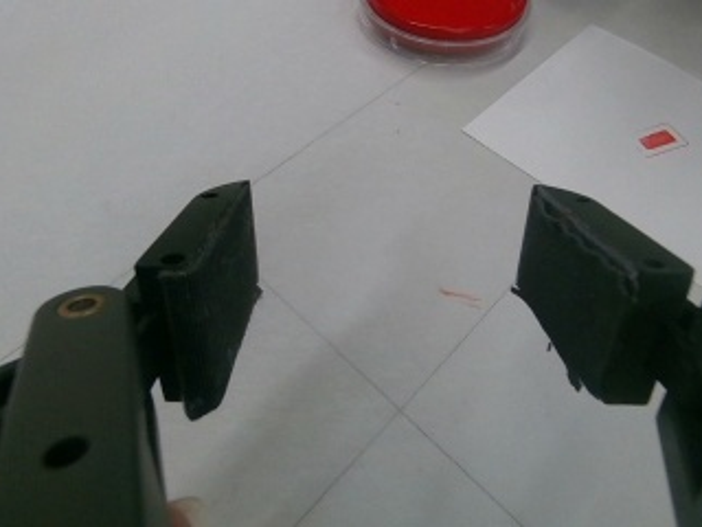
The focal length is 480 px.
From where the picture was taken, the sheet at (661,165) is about 18 cm away.
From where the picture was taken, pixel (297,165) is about 18 cm away.
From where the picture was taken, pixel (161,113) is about 19 cm away.
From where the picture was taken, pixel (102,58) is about 21 cm away.
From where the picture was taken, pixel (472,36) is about 20 cm away.
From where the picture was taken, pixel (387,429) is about 13 cm away.
